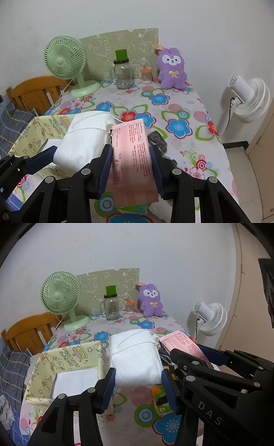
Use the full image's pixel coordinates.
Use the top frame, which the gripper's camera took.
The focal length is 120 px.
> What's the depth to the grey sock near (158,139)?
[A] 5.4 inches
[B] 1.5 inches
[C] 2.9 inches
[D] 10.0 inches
[D]
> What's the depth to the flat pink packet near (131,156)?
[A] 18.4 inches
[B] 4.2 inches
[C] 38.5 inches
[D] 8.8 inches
[B]
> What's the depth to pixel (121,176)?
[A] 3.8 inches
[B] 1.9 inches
[A]
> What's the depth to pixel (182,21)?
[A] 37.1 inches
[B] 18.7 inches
[B]
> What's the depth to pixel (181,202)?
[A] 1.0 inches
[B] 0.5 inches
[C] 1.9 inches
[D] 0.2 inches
[C]
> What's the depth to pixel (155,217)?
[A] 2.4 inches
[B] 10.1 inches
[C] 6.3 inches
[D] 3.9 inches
[C]
